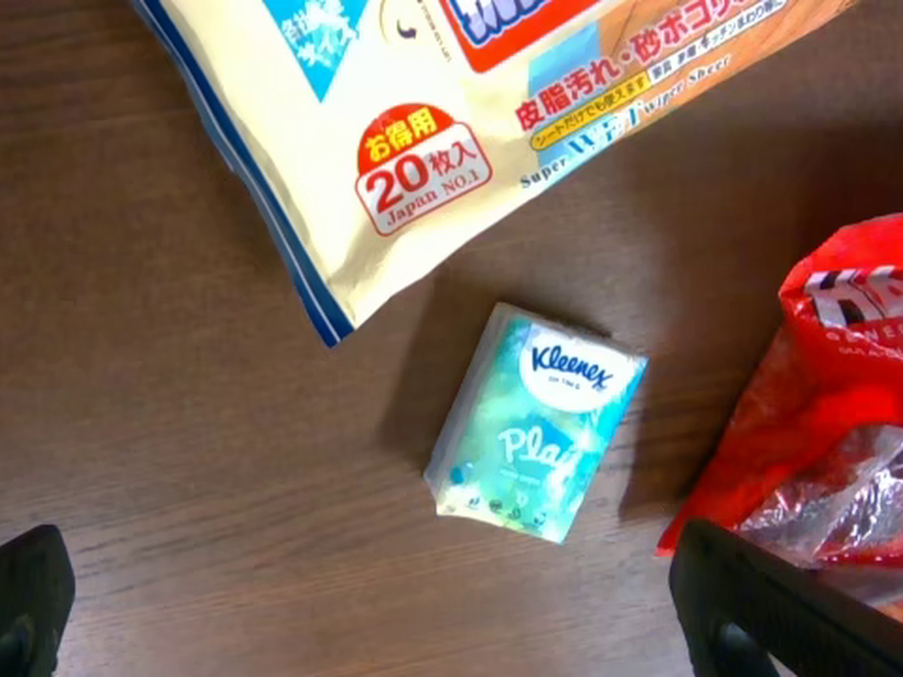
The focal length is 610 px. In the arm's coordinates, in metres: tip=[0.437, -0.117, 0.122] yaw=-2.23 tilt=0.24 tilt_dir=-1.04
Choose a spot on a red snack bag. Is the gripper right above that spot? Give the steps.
Red snack bag: at (815, 482)
Going straight down, the gripper lands at: (340, 350)
Error right in the picture: about 0.156 m
Error up in the picture: about -0.035 m
Picture right, in the arm's axes = (cos(yaw), sin(yaw)) = (cos(-2.23), sin(-2.23)) = (-0.612, -0.790)
Picture up, in the arm's axes = (-sin(yaw), cos(yaw)) = (0.790, -0.612)
Move = error right * picture right + error up * picture up = 0.156 * (-0.612, -0.790) + (-0.035) * (0.790, -0.612) = (-0.123, -0.102) m
Goal = tip + move = (0.437, -0.117) + (-0.123, -0.102) = (0.314, -0.219) m
Distance to move = sqrt((-0.123)^2 + (-0.102)^2) = 0.160 m
Lined up (within 0.02 m)? 0.160 >= 0.02, so no
